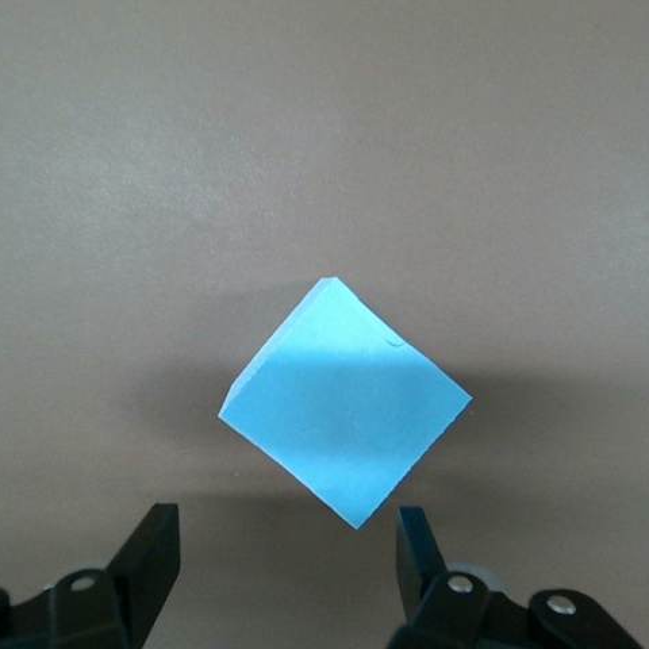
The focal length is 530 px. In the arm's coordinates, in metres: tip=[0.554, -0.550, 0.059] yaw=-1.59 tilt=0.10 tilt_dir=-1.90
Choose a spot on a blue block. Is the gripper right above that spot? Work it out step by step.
Blue block: at (335, 398)
Where the gripper would land: (282, 454)
Gap right in the image: about 0.017 m
Gap up in the image: about 0.038 m
Image right, in the arm's axes = (cos(yaw), sin(yaw)) = (cos(-1.59), sin(-1.59)) = (-0.019, -1.000)
Image up, in the arm's axes = (-sin(yaw), cos(yaw)) = (1.000, -0.019)
Move = gap right * image right + gap up * image up = 0.017 * (-0.019, -1.000) + 0.038 * (1.000, -0.019) = (0.038, -0.018) m
Target = tip + move = (0.554, -0.550) + (0.038, -0.018) = (0.592, -0.568) m
Distance to move = sqrt(0.038^2 + (-0.018)^2) = 0.042 m
Lined up (within 0.02 m)? 0.042 >= 0.02, so no
